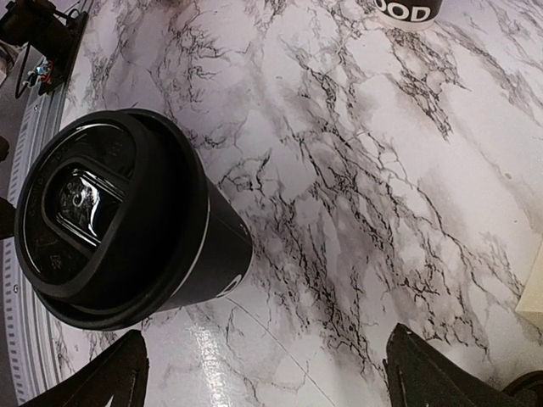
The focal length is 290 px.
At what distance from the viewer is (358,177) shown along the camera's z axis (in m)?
0.191

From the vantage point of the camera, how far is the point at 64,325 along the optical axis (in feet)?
0.721

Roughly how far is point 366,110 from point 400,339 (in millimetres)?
169

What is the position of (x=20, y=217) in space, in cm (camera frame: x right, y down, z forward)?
(-9.4, 0.6, 8.6)

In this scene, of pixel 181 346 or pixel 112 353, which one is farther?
pixel 181 346

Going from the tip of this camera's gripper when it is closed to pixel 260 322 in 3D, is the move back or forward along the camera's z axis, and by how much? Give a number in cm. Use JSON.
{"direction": "forward", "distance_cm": 8.7}

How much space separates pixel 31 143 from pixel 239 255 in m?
0.378

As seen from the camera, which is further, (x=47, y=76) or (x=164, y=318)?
(x=47, y=76)

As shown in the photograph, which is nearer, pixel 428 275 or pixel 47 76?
pixel 428 275

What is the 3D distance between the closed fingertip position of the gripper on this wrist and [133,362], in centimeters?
4.7

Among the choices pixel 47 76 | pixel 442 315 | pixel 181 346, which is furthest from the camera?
pixel 47 76

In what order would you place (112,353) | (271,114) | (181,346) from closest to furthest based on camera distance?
(112,353) → (181,346) → (271,114)

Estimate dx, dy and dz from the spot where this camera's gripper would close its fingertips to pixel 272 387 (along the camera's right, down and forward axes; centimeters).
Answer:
(0.4, 6.9, 7.1)

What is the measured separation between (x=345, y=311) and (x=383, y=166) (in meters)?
0.099

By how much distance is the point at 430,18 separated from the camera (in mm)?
198

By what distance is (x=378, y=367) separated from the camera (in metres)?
0.152

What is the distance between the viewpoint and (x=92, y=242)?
0.082 metres

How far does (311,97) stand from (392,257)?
0.442ft

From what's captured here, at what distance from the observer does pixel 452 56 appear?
199 mm

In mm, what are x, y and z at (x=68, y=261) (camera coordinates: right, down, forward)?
(-64, 20, 80)

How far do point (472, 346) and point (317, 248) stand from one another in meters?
0.125

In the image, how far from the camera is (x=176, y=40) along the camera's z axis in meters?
0.290

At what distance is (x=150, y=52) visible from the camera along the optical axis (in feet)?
0.974

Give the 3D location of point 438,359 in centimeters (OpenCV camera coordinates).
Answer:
(5.0, 4.6, 6.6)

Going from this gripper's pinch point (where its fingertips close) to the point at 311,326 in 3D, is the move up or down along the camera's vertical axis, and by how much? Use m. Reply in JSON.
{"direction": "down", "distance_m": 0.027}

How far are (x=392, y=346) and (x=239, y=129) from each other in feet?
0.616

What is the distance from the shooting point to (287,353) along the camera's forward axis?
170mm
